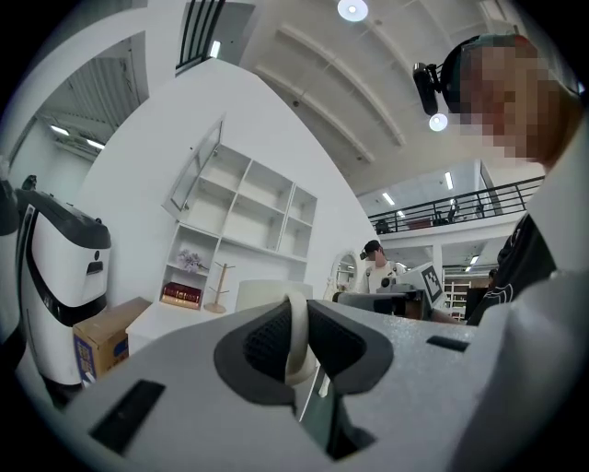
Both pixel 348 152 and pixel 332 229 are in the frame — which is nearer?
pixel 332 229

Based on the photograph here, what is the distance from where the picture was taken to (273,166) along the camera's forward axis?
1.364 metres

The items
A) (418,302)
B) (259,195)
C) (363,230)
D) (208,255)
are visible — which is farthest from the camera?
(363,230)

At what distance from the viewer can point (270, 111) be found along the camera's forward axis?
142.9cm

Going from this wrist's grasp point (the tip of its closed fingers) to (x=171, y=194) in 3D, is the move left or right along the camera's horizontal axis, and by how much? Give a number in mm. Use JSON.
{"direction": "left", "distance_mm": 547}

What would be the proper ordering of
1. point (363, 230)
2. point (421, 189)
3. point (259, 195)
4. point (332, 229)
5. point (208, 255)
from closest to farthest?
point (208, 255) → point (259, 195) → point (332, 229) → point (363, 230) → point (421, 189)

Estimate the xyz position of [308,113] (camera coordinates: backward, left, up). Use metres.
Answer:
(-3.271, -0.364, 3.482)

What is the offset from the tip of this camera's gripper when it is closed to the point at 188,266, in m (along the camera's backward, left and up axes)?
(-0.562, 0.630, -0.136)

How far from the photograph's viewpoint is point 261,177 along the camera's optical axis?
116.7 cm

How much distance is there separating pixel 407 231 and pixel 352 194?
2.708 meters

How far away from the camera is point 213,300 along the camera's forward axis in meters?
0.846

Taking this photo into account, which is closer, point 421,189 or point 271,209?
point 271,209

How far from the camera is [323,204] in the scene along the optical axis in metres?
1.700

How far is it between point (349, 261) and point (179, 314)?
189.6 centimetres

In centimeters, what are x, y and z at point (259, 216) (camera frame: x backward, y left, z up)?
(-122.1, 32.6, 16.1)

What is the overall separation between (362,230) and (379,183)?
2.907m

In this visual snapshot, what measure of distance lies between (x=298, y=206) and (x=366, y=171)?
429.1 centimetres

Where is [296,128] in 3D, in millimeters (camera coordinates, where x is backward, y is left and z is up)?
(-1652, -9, 1460)

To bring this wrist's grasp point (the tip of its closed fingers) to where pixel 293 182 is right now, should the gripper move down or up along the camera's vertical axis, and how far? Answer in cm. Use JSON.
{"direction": "up", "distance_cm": 50.2}

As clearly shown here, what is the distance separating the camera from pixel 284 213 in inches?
42.92

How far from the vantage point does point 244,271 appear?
1077mm

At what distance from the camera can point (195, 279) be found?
83.0 cm

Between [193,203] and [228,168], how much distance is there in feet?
1.438

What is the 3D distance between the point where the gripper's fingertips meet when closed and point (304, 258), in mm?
1036

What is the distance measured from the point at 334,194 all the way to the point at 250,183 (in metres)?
1.162

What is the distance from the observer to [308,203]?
4.569 feet

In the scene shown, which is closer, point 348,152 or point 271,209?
point 271,209
